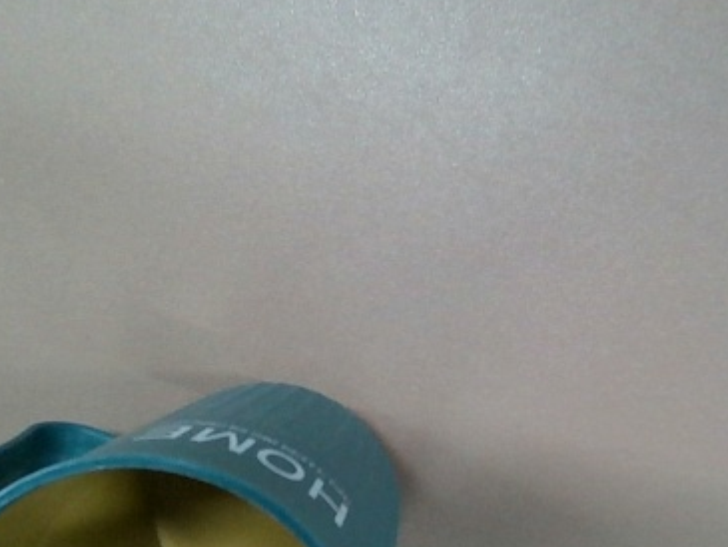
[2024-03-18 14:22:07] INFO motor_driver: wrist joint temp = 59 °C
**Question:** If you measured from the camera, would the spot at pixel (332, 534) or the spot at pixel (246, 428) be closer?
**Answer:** The spot at pixel (332, 534).

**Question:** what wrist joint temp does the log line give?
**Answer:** the log gives a wrist joint temp of 59 °C.

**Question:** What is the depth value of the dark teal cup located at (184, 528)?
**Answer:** Approximately 21.9 centimetres.

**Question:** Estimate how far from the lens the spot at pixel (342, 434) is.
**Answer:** Approximately 20.7 centimetres.

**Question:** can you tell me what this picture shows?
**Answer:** a teal mug with the word home on it, partly out of frame, against a plain pale greyish-pink surface.

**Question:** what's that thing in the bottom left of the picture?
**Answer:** it's a teal cup with a handle and white lettering on it.

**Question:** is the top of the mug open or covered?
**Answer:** it's open, you can see the yellowish inside.

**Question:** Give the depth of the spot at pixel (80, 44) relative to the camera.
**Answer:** Approximately 24.6 centimetres.

